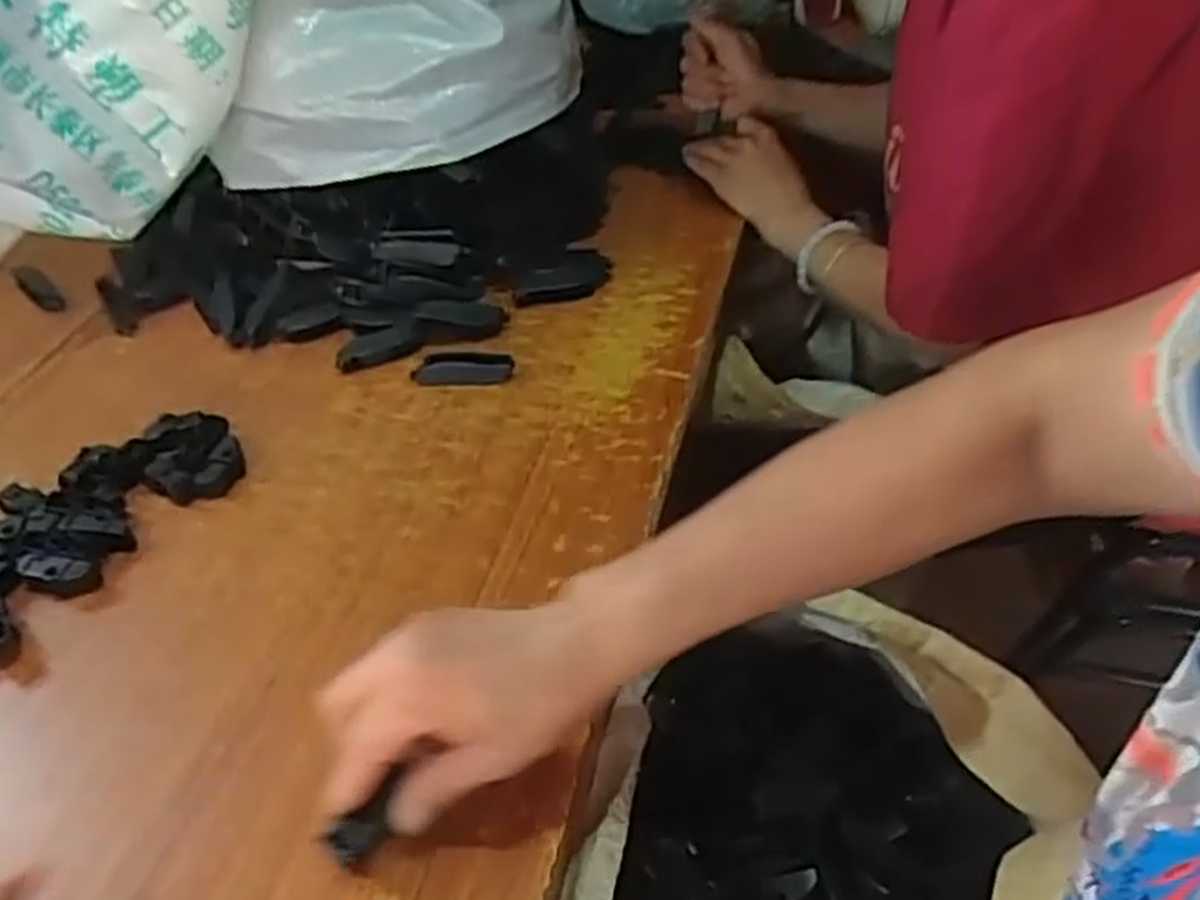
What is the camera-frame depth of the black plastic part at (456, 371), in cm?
67.9
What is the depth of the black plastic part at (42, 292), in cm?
78.0
